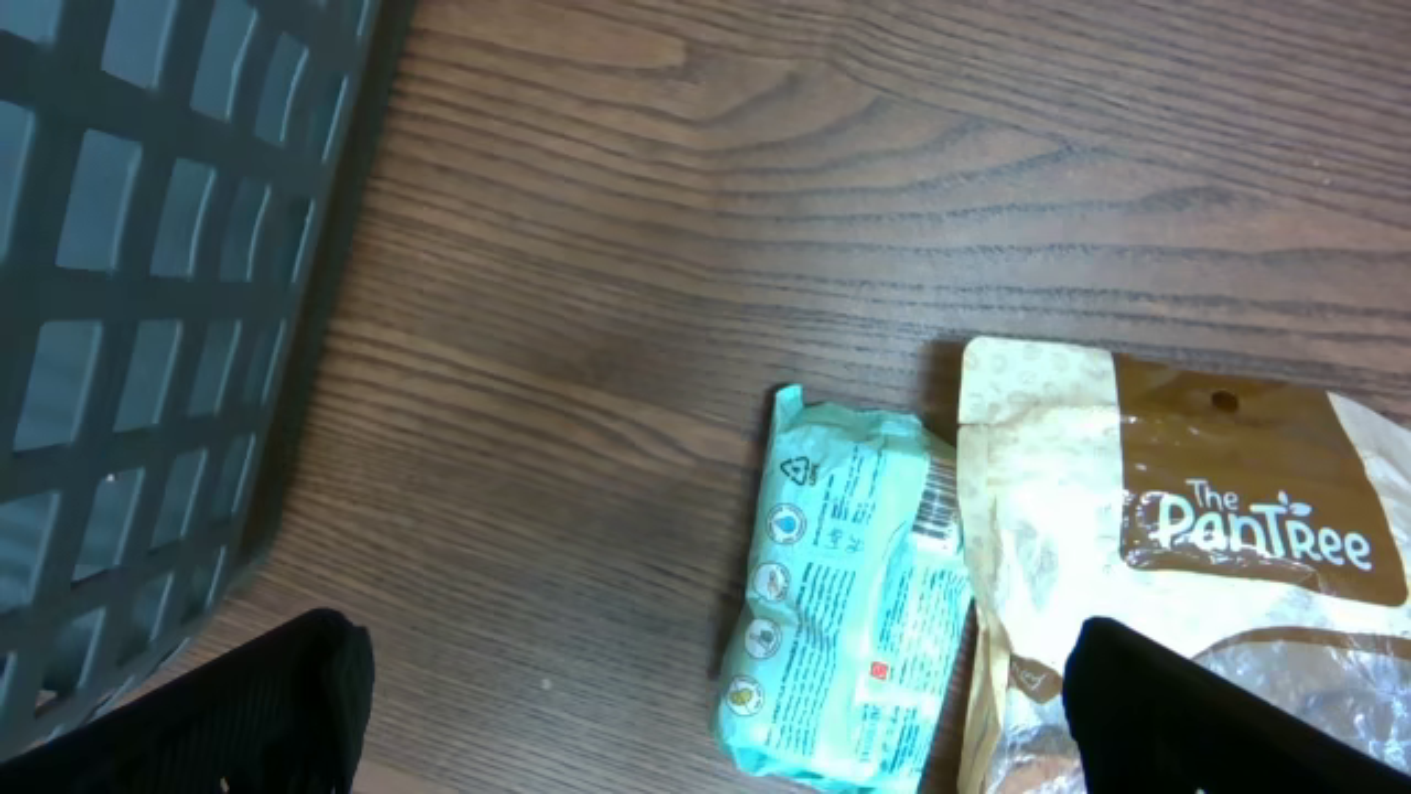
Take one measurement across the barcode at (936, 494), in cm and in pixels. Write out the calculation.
True span ~ 2.6 cm
Endpoints: (936, 457), (936, 539)
Span in pixels = 539 - 457 = 82 px
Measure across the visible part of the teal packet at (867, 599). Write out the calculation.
True span ~ 6.9 cm
Endpoints: (747, 576), (961, 618)
Span in pixels = sqrt((961 - 747)**2 + (618 - 576)**2) = 218 px
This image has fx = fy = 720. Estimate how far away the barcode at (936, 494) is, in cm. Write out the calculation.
Depth = focal length * true span / span in pixels = 720 * 2.6 / 82 = 22.8 cm
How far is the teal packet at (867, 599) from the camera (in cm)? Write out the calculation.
Depth = focal length * true span / span in pixels = 720 * 6.9 / 218 = 22.8 cm
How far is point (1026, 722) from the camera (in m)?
0.230
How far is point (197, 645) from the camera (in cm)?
27.0
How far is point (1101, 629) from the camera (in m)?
0.089
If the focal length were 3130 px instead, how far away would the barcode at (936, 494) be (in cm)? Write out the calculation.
Depth = focal length * true span / span in pixels = 3130 * 2.6 / 82 = 99.2 cm
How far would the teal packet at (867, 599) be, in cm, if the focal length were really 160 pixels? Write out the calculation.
Depth = focal length * true span / span in pixels = 160 * 6.9 / 218 = 5.1 cm
